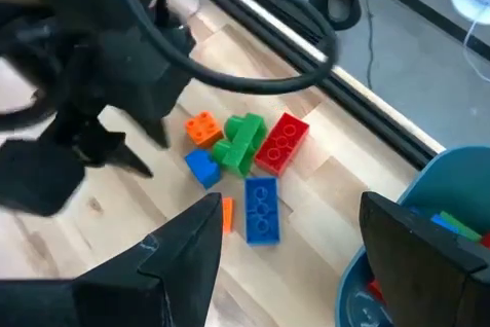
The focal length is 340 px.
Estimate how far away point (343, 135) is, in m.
0.378
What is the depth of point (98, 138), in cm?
22.5
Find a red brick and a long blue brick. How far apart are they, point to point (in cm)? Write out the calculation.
Red brick: at (285, 139), depth ≈ 35.3 cm
Long blue brick: at (261, 210), depth ≈ 33.0 cm
Gap across the image ≈ 7.5 cm
Depth gap = 35.3 - 33.0 = 2.3 cm
Straight-line distance = sqrt(gap across the image^2 + depth gap^2) = sqrt(7.5^2 + 2.3^2) = 7.8 cm
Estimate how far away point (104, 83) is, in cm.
20.5
